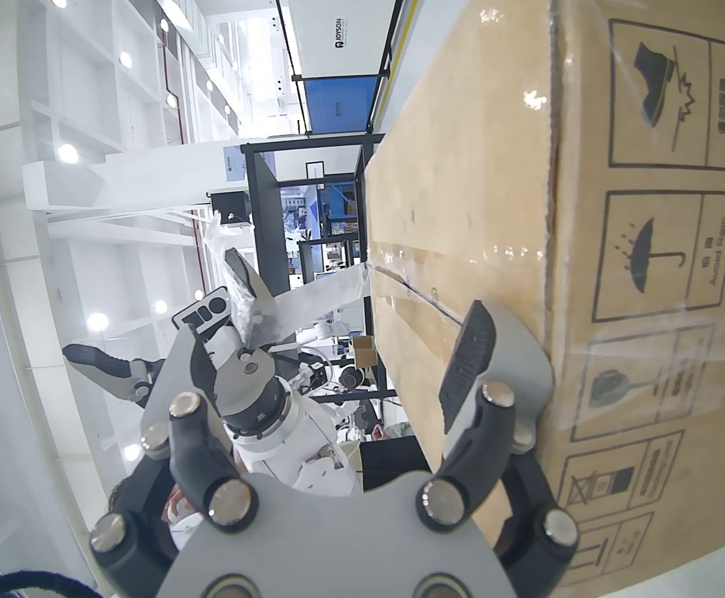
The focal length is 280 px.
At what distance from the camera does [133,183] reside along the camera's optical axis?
269.7 cm

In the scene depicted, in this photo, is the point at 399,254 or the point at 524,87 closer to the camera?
the point at 524,87

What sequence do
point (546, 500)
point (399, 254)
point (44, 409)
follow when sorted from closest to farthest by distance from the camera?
point (546, 500) < point (399, 254) < point (44, 409)

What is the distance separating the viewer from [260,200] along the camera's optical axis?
813 mm

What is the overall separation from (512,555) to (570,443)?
0.130 ft

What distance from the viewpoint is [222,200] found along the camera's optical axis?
287.5 centimetres

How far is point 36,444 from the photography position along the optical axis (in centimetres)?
206.6

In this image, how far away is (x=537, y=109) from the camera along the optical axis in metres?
0.077

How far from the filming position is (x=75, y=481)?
2263 mm

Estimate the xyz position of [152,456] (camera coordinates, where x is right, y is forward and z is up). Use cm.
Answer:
(-5.4, 6.9, -4.1)

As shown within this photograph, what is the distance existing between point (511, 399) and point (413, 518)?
38 millimetres

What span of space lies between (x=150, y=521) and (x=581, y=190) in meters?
0.132

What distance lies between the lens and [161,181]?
274.3 centimetres

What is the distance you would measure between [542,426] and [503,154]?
0.086 m

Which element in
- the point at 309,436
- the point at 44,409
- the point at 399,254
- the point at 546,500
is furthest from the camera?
the point at 44,409

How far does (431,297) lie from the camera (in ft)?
0.547

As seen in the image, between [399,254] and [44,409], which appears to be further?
[44,409]

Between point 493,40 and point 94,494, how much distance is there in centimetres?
376.5

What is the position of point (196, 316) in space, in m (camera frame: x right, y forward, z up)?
(-0.167, 0.277, -0.020)

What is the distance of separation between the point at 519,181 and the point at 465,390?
6.6 cm

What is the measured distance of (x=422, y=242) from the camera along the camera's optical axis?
17.1 centimetres

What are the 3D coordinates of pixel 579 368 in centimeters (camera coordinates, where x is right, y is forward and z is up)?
(6.1, 8.1, -2.0)

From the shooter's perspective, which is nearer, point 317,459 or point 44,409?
point 317,459
